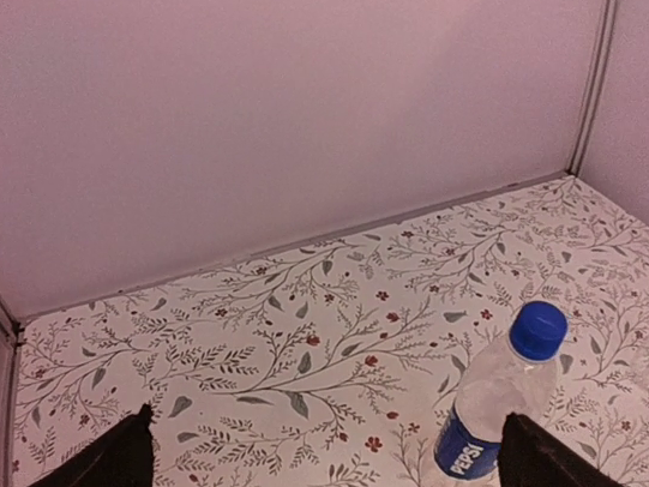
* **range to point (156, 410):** 400 mm
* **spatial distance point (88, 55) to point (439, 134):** 534 mm
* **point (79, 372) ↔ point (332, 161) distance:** 453 mm
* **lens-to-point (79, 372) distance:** 431 mm
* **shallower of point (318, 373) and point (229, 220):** point (318, 373)
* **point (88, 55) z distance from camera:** 373 mm
